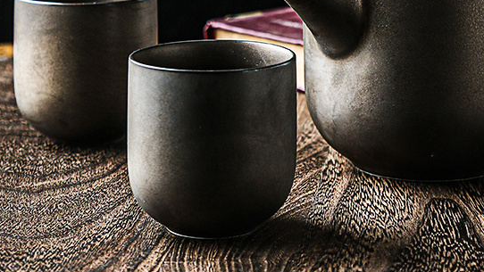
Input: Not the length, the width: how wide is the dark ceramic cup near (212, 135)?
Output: 7.9 cm
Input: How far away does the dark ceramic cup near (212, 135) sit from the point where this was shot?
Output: 51.5 cm
